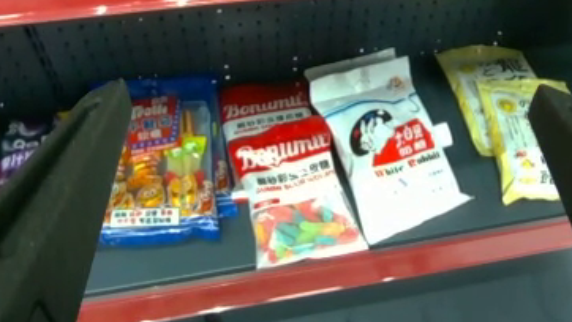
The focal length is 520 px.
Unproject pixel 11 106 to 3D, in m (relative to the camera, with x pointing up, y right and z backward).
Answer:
(0.075, -0.377, -0.700)

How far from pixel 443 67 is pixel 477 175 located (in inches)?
7.25

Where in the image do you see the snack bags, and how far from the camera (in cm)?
[381, 157], 62.0 cm

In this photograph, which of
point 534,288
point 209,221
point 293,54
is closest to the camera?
point 209,221

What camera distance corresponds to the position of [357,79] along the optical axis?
0.667 meters

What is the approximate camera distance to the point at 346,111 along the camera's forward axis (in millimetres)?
646

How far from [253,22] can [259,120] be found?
132mm

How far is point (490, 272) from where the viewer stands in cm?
97.4

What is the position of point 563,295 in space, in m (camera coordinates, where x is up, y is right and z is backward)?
(-0.252, 0.517, -0.963)

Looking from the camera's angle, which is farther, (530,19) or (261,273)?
(530,19)

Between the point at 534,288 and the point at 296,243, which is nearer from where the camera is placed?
the point at 296,243

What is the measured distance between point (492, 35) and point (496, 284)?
475 millimetres

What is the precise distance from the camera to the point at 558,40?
2.587 ft

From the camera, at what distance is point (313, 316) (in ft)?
3.045

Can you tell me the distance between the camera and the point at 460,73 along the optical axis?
73.2 centimetres

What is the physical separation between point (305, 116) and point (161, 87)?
19.7cm

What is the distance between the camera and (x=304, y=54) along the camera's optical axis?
724mm

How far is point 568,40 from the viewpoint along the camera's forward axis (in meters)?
0.792
